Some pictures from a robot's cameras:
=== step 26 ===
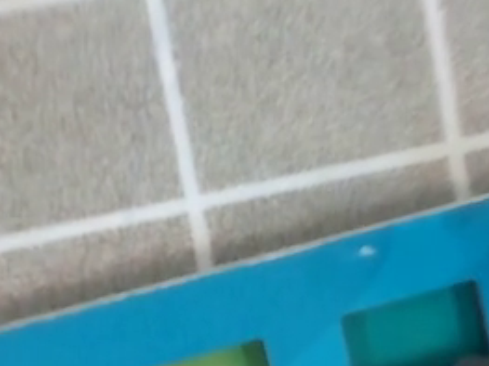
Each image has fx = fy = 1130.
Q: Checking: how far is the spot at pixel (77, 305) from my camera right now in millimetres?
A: 192
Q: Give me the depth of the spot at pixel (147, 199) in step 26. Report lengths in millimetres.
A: 197
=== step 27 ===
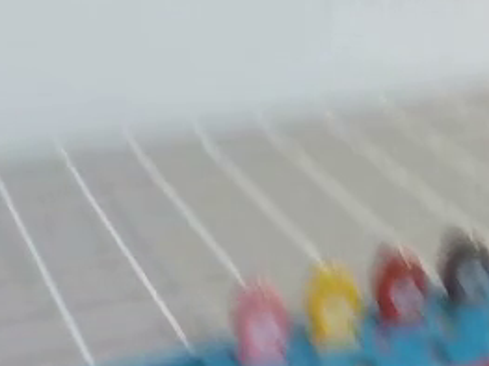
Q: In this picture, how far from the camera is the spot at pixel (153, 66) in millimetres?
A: 790
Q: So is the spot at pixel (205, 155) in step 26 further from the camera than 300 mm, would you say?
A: no
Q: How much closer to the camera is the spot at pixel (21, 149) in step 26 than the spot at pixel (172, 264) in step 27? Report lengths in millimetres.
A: 427
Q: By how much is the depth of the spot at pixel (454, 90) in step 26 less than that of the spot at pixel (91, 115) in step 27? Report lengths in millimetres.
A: 587
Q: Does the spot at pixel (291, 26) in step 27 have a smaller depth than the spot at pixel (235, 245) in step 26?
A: no
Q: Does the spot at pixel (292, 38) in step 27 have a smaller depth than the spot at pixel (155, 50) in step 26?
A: no
